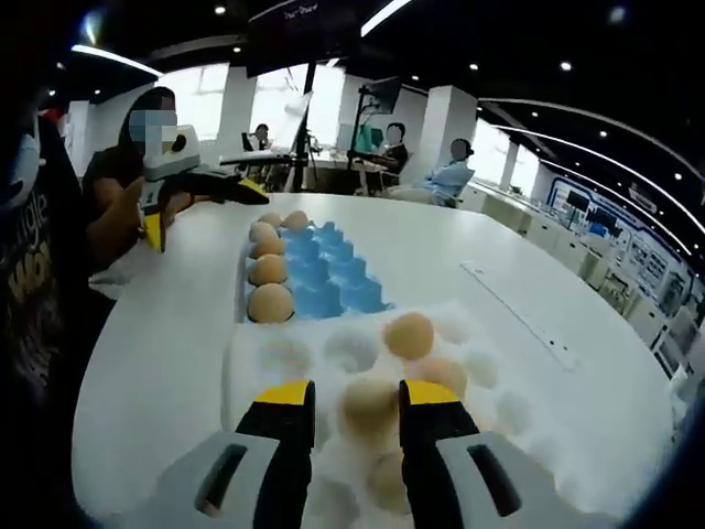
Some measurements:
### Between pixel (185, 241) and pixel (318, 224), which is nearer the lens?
Pixel (185, 241)

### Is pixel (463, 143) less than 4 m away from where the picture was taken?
Yes

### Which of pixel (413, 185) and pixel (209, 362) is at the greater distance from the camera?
Pixel (413, 185)

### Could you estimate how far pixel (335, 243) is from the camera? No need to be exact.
Roughly 0.35 m

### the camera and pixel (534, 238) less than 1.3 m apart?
No

